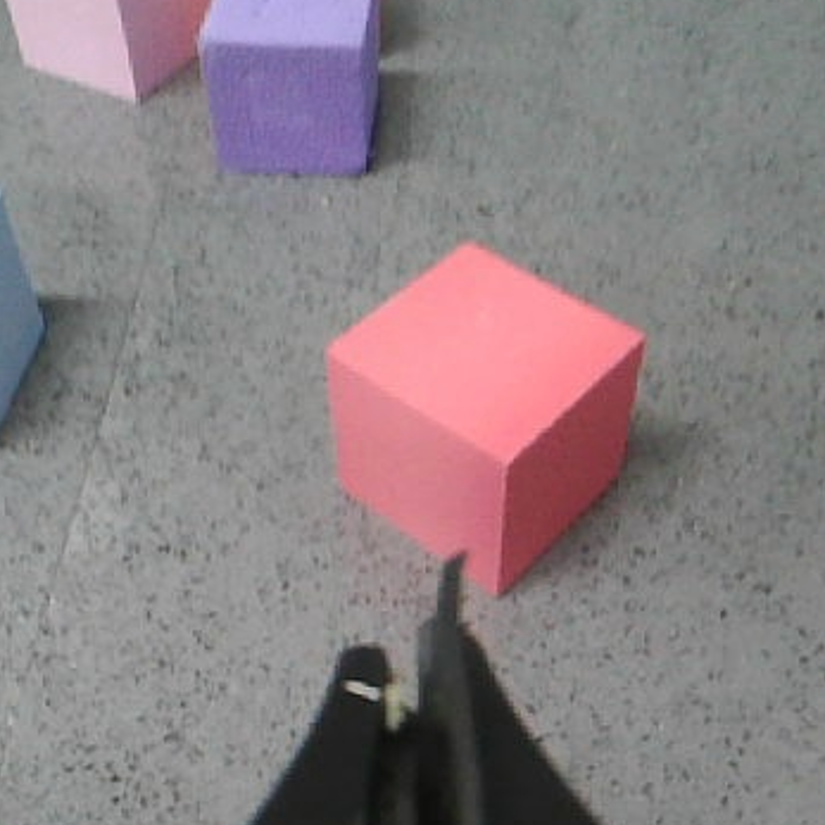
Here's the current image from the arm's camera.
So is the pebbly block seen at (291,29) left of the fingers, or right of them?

left

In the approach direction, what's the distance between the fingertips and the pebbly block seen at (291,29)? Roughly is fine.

14 inches

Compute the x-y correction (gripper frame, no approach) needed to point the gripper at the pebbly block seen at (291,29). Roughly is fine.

left 2 inches, then up 2 inches

